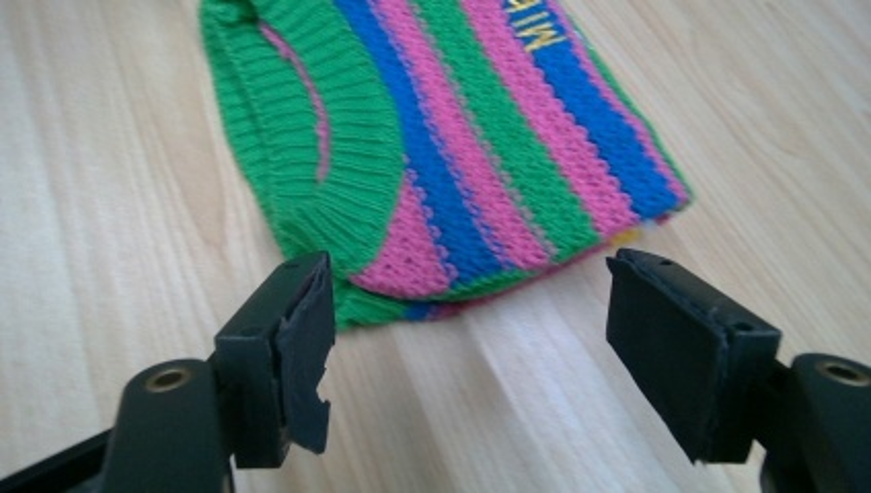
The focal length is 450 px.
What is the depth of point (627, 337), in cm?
9.2
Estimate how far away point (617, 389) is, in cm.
14.1
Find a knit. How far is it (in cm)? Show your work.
Pixel: (452, 159)
Edge pixels: (253, 188), (588, 46)
Size in pixels = √((588 - 253)² + (188 - 46)²) = 364 px
True size ≈ 12.4 cm
Distance from the camera = focal length · true size / size in pixels = 450 · 12.4 / 364 = 15.3 cm
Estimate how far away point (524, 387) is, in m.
0.14
